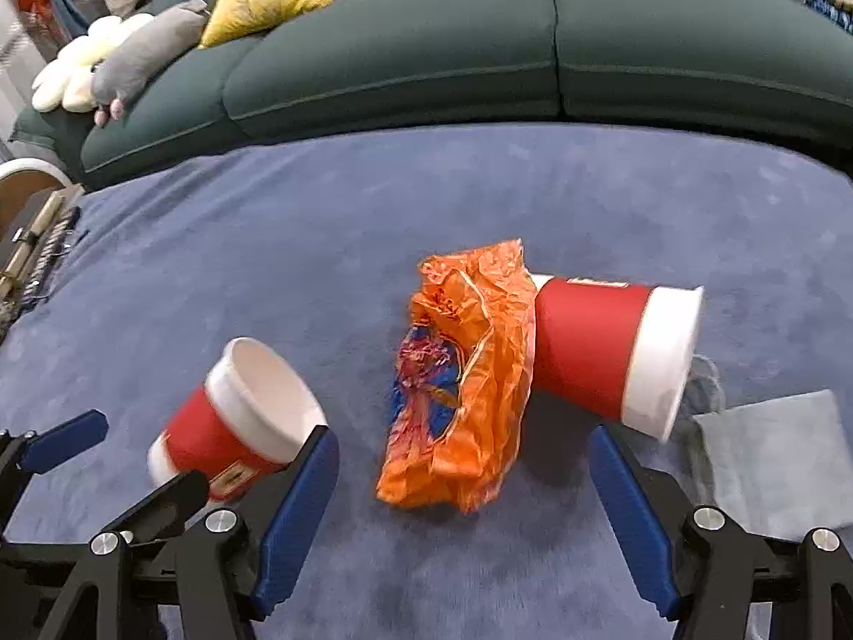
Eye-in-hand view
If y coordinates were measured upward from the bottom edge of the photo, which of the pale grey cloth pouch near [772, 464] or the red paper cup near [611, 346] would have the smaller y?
The pale grey cloth pouch.
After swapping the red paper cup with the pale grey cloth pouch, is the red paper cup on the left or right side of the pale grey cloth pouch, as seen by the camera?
Right.
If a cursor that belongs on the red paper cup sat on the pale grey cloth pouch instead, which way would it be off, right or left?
Right.
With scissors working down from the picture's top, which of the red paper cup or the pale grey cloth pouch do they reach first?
The red paper cup.
